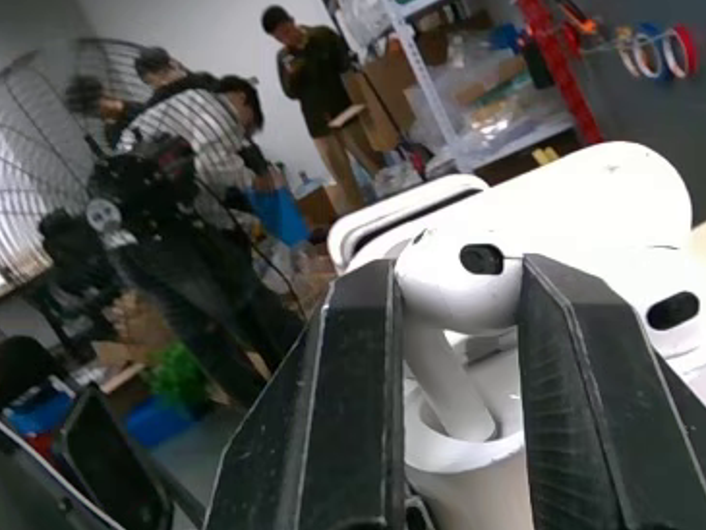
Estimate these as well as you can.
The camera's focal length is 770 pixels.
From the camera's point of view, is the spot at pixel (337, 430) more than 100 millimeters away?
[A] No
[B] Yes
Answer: [A]
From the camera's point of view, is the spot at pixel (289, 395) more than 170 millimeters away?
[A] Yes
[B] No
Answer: [B]
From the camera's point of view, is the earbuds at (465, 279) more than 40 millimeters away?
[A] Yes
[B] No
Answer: [A]
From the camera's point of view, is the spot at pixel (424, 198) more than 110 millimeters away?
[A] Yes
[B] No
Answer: [A]
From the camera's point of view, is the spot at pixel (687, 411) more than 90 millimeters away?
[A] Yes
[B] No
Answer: [B]
